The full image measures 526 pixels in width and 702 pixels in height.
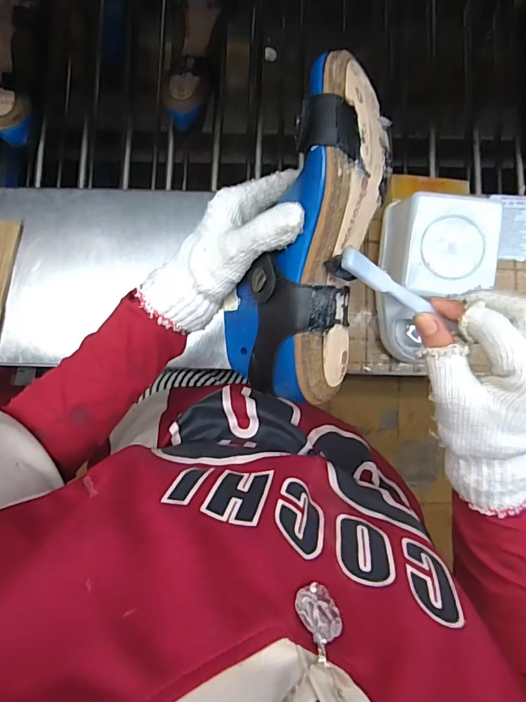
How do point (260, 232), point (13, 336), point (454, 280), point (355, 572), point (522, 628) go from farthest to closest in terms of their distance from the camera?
point (13, 336)
point (454, 280)
point (522, 628)
point (260, 232)
point (355, 572)

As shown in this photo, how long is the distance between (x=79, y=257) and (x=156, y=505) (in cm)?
43.9

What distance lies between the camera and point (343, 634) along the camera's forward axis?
19.9 centimetres

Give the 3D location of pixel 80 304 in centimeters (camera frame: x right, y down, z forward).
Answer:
(-24.4, -6.5, 58.4)

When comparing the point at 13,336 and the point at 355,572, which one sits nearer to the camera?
the point at 355,572

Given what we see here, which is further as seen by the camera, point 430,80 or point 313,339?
point 430,80

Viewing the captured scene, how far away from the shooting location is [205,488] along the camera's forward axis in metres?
0.26

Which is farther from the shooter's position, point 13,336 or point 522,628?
point 13,336

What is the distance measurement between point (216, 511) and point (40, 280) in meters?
0.47

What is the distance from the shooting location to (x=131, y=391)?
0.36 meters

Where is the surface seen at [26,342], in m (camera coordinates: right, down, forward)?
(-0.311, -0.014, 0.582)

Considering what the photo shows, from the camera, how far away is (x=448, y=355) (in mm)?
283

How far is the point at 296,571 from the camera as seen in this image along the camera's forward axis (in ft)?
0.72

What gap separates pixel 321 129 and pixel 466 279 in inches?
10.83

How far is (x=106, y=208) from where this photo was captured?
58.1 centimetres

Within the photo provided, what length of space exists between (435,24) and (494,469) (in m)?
1.01

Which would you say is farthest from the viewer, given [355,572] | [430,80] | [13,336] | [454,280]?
[430,80]

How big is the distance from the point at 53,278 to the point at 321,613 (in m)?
0.53

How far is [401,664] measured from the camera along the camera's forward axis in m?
0.20

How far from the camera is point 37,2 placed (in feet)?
1.83

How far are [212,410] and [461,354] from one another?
22.3 centimetres

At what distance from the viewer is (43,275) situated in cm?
57.8

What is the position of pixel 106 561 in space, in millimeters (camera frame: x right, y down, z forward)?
(-68, 89, 204)
